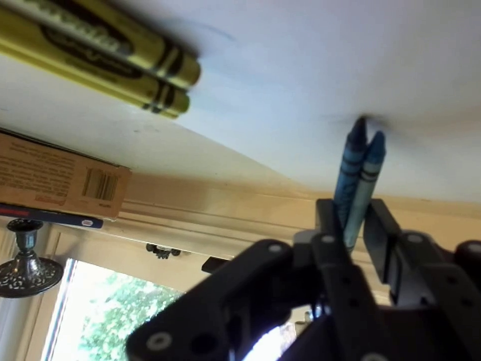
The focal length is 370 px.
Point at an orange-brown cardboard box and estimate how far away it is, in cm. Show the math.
Pixel: (49, 172)
Opposite edges: (36, 208), (47, 144)
Apparent size = sqrt((47 - 36)^2 + (208 - 144)^2) = 65 px
Real size: about 5.2 cm
Distance from the camera = focal length * real size / apparent size = 370 * 5.2 / 65 = 29.6 cm
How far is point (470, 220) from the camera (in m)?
0.296
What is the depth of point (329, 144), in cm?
16.5
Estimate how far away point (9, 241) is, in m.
0.560
